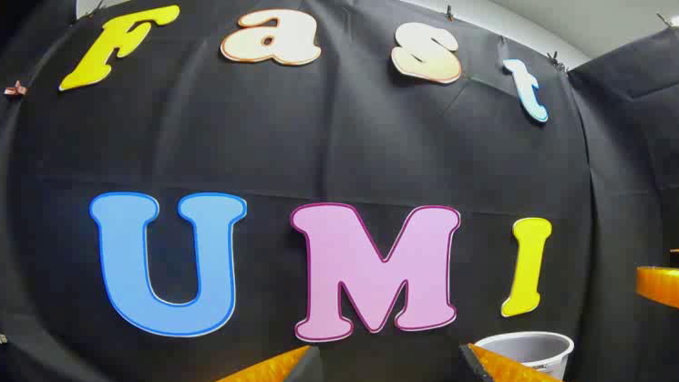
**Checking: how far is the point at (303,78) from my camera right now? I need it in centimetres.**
54.1 centimetres

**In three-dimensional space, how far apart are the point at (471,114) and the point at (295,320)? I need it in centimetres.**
60.4 centimetres

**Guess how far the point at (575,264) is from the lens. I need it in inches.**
21.7 inches

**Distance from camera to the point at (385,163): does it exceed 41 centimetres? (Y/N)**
Y

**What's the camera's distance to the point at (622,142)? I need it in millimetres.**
533 millimetres

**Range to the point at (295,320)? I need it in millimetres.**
444 millimetres

